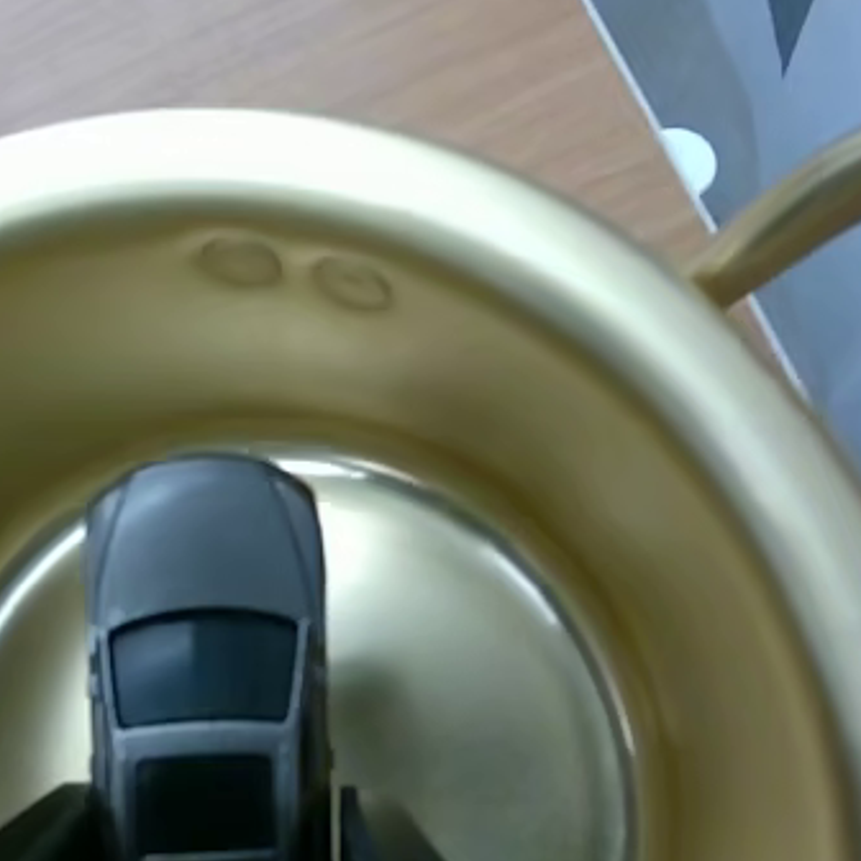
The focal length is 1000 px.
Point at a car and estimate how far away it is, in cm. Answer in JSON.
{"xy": [203, 541], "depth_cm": 10.8}
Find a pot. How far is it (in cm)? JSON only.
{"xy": [641, 664], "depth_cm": 14.6}
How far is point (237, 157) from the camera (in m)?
0.10
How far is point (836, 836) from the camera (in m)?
0.09
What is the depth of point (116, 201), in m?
0.11
